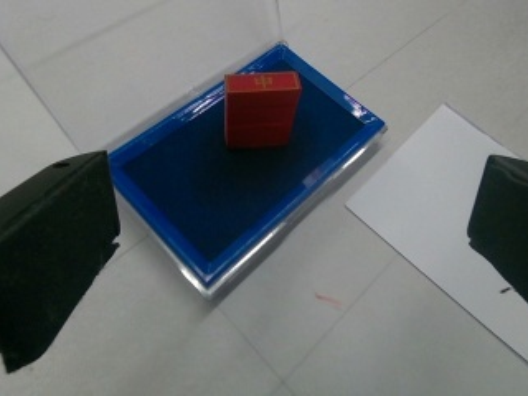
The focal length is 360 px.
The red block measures 3.2 cm across.
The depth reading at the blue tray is 17.3 cm.
